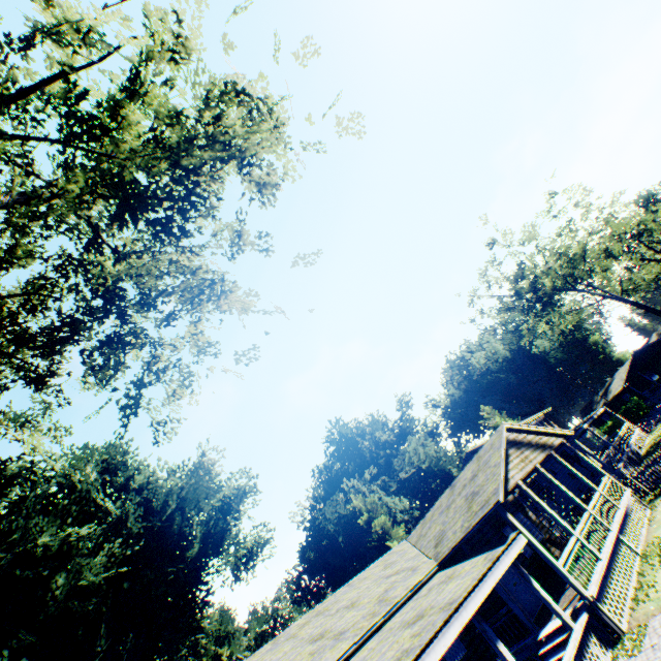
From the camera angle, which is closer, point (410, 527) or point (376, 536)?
point (376, 536)

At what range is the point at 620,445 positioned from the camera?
95.3 feet

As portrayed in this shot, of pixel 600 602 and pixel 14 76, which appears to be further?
pixel 600 602

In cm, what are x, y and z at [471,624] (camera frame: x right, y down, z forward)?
(572, 1192, 1341)

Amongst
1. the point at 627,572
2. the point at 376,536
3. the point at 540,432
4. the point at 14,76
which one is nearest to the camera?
the point at 14,76

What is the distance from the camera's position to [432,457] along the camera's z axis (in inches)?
1742

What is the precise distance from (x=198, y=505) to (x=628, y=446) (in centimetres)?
4252

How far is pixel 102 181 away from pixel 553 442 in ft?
74.6

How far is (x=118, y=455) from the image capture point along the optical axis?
115 ft

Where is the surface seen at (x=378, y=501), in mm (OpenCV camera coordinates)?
(6326, 22514, 43531)

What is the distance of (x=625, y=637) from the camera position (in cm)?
977

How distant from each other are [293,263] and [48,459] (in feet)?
123

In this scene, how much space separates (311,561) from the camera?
4453 centimetres

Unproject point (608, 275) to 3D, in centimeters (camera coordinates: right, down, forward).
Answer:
(2963, -588, 3519)

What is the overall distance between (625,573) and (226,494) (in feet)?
105

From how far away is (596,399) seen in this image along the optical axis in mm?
62531

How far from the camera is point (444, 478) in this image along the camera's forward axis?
47594 millimetres

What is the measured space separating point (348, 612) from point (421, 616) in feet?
16.7

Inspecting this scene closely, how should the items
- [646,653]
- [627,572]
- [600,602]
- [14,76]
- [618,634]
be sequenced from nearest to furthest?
[14,76]
[646,653]
[618,634]
[600,602]
[627,572]

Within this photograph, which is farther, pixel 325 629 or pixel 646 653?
pixel 325 629

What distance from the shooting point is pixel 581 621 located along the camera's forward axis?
32.8 feet

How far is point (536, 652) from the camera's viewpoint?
1162 cm

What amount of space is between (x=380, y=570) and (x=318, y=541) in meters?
33.8
